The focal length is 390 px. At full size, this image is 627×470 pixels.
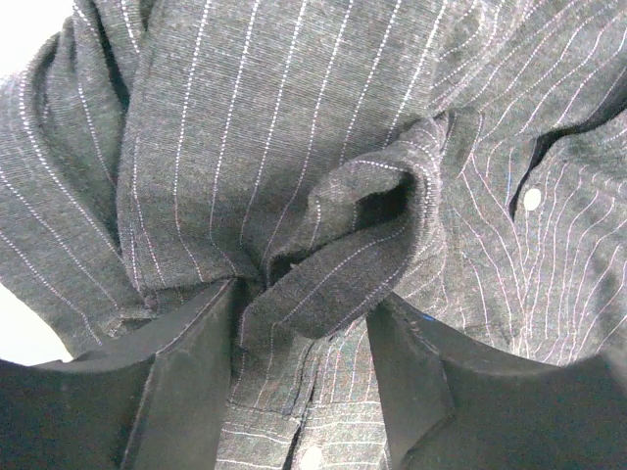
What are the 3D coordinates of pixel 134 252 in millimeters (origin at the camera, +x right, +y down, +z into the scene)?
(-55, 4, 123)

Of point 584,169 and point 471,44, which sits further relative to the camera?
point 584,169

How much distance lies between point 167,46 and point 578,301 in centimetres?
26.9

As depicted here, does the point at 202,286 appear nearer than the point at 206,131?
No

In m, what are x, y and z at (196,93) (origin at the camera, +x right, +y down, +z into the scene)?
(-0.030, -0.039, 0.103)

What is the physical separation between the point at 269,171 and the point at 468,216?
0.114 m

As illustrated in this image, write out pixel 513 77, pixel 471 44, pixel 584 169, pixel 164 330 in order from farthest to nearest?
1. pixel 584 169
2. pixel 513 77
3. pixel 471 44
4. pixel 164 330

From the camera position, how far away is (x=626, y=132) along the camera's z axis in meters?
0.177

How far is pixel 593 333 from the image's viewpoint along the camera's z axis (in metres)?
0.251

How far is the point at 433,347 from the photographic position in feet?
0.253

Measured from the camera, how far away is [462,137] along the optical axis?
172mm

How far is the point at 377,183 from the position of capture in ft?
0.307

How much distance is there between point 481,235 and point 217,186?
0.133m

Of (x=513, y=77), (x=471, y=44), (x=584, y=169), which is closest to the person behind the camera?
(x=471, y=44)

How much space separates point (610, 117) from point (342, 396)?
0.591 feet

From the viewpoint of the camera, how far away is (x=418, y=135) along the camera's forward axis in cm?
10.3

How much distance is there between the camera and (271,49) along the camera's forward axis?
9.9 cm

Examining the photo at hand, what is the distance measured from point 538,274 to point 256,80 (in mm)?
199

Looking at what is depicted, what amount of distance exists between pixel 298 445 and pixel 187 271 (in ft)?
0.303

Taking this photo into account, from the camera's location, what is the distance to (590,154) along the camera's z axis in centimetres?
19.5

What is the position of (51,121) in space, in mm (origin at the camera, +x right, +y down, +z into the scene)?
(-76, -35, 114)

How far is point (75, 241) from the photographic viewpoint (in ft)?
0.409
